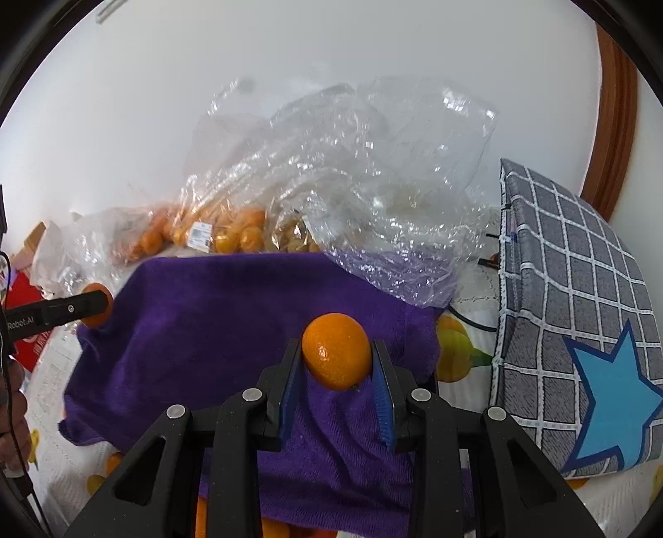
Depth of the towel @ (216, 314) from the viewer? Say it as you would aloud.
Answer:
two hundred thirty-three millimetres
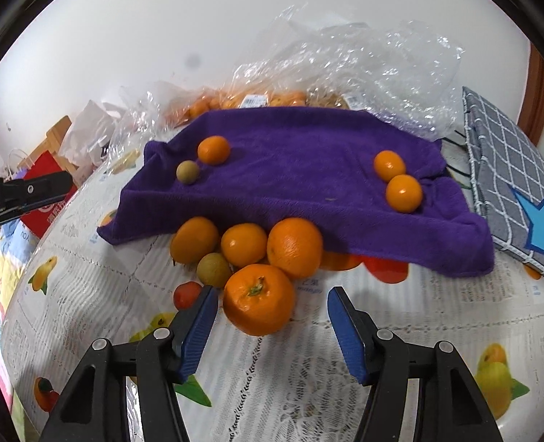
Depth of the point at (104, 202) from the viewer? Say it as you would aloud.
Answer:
two hundred fifty-seven millimetres
